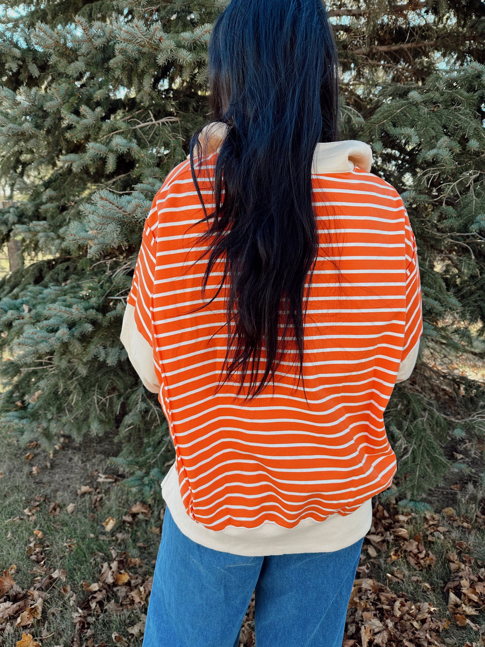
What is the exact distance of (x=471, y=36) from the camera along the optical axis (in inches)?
105

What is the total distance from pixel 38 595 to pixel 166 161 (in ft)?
8.17

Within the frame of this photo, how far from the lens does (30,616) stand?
2150 mm

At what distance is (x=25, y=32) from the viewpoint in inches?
94.7

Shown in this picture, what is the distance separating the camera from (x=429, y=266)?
264cm

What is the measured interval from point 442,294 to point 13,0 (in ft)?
10.8

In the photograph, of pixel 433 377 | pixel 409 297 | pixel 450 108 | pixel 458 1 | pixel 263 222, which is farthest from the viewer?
pixel 433 377

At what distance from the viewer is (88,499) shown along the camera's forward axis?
9.92 feet

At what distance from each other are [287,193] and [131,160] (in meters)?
2.26

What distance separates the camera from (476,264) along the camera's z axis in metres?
2.57

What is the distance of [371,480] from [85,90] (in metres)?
2.43

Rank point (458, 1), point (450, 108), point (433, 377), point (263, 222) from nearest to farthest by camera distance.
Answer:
1. point (263, 222)
2. point (450, 108)
3. point (458, 1)
4. point (433, 377)

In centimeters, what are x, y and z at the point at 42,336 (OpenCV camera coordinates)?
(-97, 6, 203)

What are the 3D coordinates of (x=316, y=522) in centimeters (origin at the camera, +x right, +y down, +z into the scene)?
(18, 48, 102)

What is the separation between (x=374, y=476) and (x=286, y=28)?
0.98 m

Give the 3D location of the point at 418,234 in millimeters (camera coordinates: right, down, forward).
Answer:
(1064, -537, 2527)

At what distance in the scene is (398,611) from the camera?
88.9 inches

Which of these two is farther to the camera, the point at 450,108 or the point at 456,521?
the point at 456,521

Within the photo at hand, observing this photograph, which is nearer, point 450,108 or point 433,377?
point 450,108

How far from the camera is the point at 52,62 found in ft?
7.30

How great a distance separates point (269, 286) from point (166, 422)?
2.21 metres

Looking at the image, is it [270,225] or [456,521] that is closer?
[270,225]

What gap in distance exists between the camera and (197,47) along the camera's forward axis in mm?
2043
